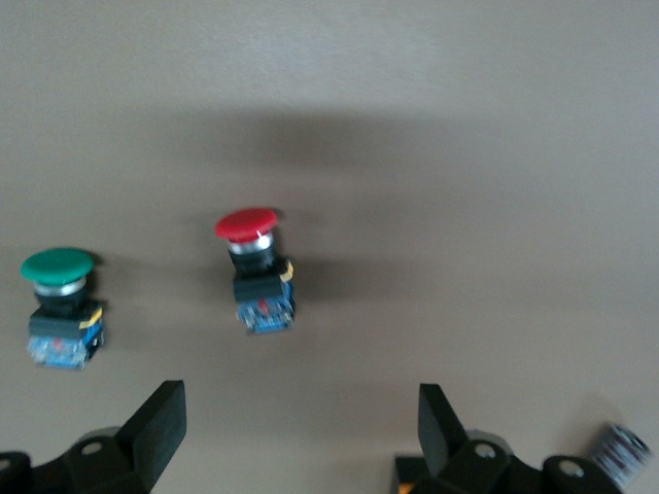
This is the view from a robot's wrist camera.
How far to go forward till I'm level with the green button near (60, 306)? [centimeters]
9.0
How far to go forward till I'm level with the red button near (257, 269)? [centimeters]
9.2
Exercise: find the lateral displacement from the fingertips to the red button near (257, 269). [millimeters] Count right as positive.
-35
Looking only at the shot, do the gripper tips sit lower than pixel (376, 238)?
yes
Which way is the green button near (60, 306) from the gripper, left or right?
left
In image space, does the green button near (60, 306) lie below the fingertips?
no
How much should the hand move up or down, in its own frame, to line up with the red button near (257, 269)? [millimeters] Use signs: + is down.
-36
